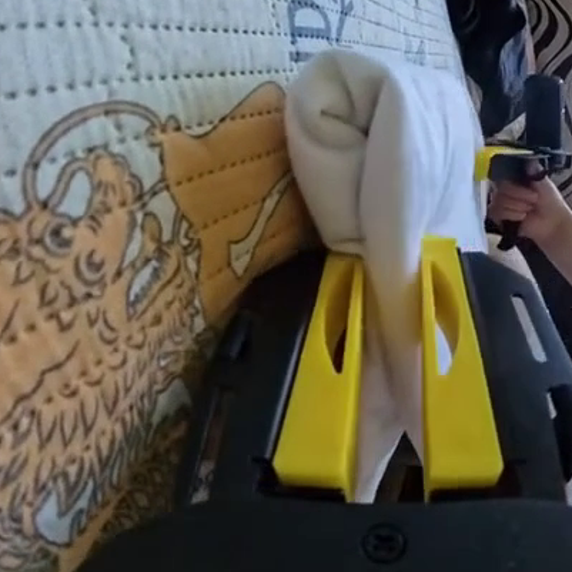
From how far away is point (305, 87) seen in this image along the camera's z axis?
10.4 cm

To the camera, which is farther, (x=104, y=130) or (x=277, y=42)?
(x=277, y=42)

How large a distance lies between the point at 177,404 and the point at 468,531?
2.65 inches

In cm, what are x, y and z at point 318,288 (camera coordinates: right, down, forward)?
(0.8, 0.1, 10.4)

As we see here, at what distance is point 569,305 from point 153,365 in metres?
0.943

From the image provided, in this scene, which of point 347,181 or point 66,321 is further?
point 347,181

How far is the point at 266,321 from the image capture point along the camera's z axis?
0.317 feet

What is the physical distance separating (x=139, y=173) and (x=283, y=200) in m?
0.053

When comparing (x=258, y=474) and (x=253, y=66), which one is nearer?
(x=258, y=474)

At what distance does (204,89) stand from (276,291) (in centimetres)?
5.5

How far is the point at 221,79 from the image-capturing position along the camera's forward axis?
9.9cm

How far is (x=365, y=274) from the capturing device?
0.108 meters

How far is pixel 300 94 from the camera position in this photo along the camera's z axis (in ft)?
0.345

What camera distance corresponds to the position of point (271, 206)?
0.397 ft

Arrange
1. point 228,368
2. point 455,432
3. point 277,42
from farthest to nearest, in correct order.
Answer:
1. point 277,42
2. point 228,368
3. point 455,432

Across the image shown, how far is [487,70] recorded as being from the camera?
0.444 metres

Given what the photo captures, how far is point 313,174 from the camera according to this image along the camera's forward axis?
0.365 ft

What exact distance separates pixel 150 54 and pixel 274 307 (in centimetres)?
6.6

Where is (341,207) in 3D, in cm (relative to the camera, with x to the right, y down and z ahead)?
(1.5, -2.2, 11.1)

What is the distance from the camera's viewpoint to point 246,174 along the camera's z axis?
0.365 ft

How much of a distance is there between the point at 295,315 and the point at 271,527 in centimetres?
5.0

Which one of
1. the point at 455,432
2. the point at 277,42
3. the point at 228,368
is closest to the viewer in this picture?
the point at 455,432

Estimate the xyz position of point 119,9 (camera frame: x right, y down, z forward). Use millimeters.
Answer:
(-39, -56, 70)
